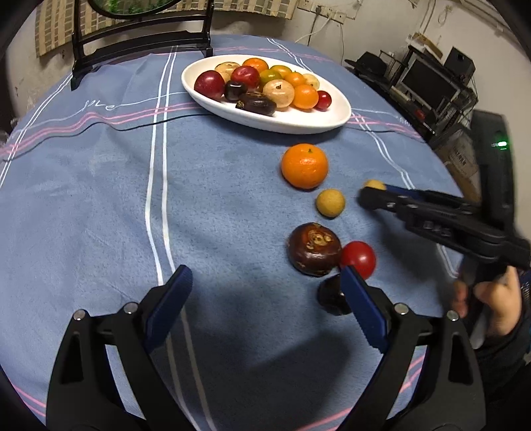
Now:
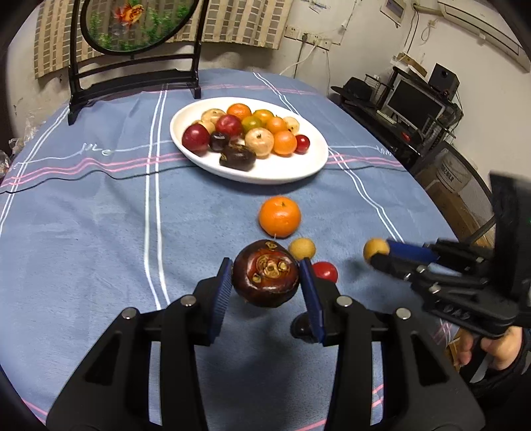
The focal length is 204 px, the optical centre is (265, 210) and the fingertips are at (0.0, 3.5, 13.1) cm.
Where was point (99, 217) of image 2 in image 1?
[96, 166]
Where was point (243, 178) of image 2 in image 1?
[262, 124]
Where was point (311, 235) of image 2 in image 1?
[338, 189]
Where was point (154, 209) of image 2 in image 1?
[161, 157]
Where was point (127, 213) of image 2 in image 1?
[129, 160]
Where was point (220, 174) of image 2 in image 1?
[236, 120]
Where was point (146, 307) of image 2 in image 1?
[144, 268]
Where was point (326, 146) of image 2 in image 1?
[348, 104]
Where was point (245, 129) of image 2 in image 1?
[262, 82]
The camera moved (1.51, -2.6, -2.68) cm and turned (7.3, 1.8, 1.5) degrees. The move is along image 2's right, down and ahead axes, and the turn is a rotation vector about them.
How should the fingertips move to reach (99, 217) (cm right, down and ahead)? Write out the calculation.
Same point in image 1: (96, 166)
Lens distortion: too large to triangulate
Estimated depth ≈ 16.5 cm
Right of the camera ≈ -17.8 cm
Down from the camera ≈ 0.8 cm
From the fingertips = (right, down, depth) - fingertips = (-17.8, 0.8, 16.5) - (0.0, 3.5, 13.1) = (-17.8, -2.7, 3.4) cm
Is that point where the fingertips would close? no
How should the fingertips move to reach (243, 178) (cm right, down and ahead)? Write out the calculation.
Same point in image 1: (262, 124)
Lens distortion: too large to triangulate
Estimated depth ≈ 23.5 cm
Right of the camera = (x - centre x) · depth / focal length = (243 - 265) · 23.5 / 204 = -2.5 cm
Down from the camera = (y - centre y) · depth / focal length = (178 - 210) · 23.5 / 204 = -3.7 cm
From the fingertips = (right, down, depth) - fingertips = (-2.5, -3.7, 23.5) - (0.0, 3.5, 13.1) = (-2.5, -7.2, 10.4) cm
Is that point where the fingertips would close? no
